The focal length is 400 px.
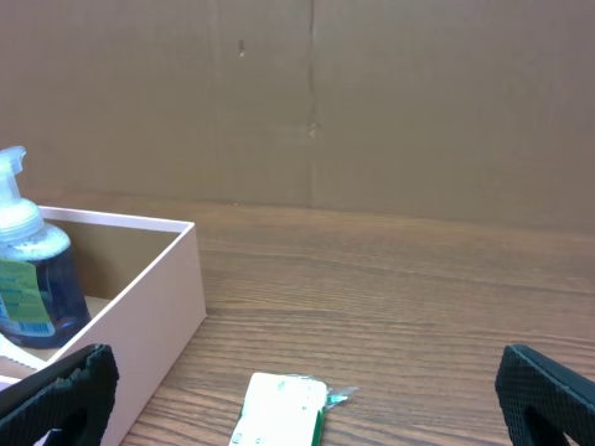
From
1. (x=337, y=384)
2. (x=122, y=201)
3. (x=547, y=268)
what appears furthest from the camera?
(x=122, y=201)

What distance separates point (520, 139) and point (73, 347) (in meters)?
0.567

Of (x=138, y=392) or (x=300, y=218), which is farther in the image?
(x=300, y=218)

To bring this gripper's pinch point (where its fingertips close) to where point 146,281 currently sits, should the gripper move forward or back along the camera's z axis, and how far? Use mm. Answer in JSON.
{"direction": "forward", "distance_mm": 196}

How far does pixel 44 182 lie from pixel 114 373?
755mm

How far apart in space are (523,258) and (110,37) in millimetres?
654

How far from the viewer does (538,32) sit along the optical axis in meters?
0.488

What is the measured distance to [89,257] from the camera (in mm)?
409

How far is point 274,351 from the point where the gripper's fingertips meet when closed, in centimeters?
28.2

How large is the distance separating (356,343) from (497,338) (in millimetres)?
136

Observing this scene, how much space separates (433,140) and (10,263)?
51.1 centimetres

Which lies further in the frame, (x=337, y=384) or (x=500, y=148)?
(x=500, y=148)

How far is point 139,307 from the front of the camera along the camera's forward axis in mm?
285

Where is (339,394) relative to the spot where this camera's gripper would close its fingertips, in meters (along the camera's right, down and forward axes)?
(0.033, 0.103, 0.226)

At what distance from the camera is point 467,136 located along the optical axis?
55.6cm

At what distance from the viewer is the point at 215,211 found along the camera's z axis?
0.643m

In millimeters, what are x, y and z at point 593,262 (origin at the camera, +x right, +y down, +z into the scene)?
(378, 50, 506)

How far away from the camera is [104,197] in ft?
2.255

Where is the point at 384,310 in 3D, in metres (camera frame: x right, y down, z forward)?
(0.091, 0.091, 0.418)

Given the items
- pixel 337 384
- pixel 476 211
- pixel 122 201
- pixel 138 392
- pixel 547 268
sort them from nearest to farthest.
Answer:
pixel 138 392 < pixel 337 384 < pixel 547 268 < pixel 476 211 < pixel 122 201

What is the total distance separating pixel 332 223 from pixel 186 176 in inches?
10.03

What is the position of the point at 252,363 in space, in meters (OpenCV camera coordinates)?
(-0.039, 0.122, 0.349)

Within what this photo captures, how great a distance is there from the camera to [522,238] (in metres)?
0.565

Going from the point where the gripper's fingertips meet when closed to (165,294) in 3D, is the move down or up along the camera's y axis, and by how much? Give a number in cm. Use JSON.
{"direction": "down", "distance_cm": 2.2}

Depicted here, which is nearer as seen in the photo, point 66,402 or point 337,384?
point 66,402

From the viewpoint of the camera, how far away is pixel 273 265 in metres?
0.496

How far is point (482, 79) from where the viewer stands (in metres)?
0.522
